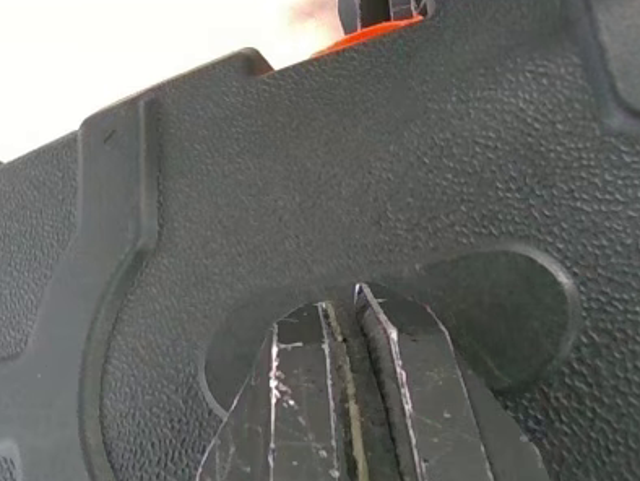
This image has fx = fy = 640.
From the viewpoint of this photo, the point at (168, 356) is 12.1 cm away.
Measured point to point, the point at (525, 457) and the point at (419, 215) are 6.0 cm apart.
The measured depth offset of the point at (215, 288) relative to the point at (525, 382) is 2.6 cm.
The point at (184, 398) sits 11.5 cm from the camera.
